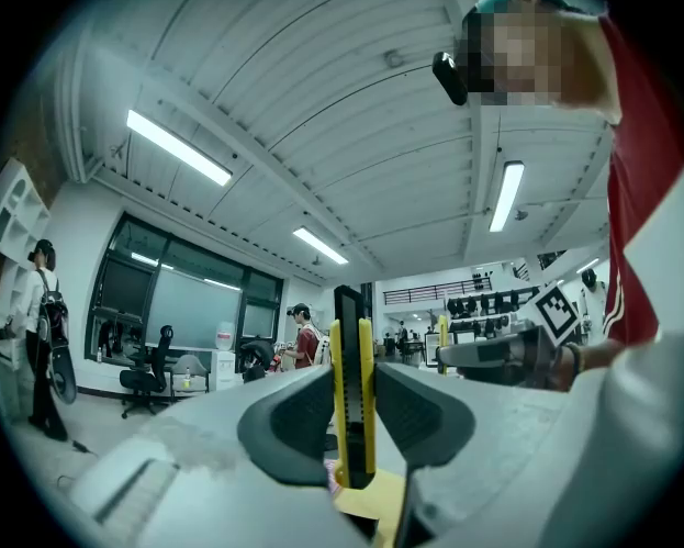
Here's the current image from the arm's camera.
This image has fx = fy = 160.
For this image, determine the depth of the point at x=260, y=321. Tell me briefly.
Close to 3.33 m.
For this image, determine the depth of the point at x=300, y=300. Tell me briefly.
Close to 3.94 m.
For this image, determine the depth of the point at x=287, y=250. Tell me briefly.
Close to 3.32 m.
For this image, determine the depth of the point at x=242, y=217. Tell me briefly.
Close to 2.32 m.
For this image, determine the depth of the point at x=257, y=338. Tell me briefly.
Close to 3.14 m.
